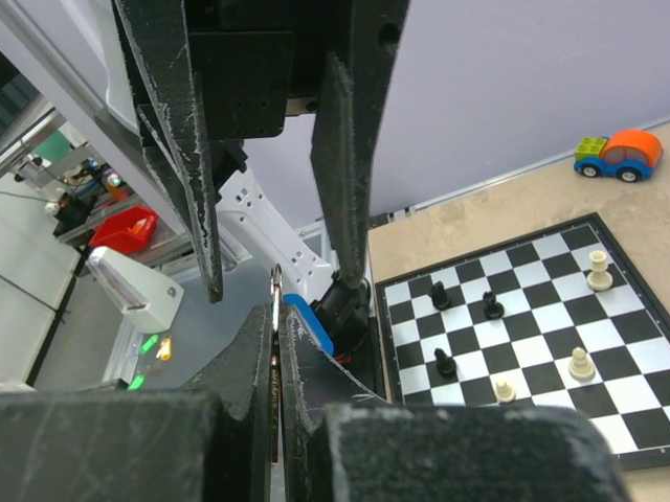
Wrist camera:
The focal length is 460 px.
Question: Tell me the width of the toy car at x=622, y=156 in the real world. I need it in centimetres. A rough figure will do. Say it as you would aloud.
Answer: Six centimetres.

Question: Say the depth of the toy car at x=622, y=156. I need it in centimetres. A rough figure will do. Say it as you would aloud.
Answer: Sixty-two centimetres.

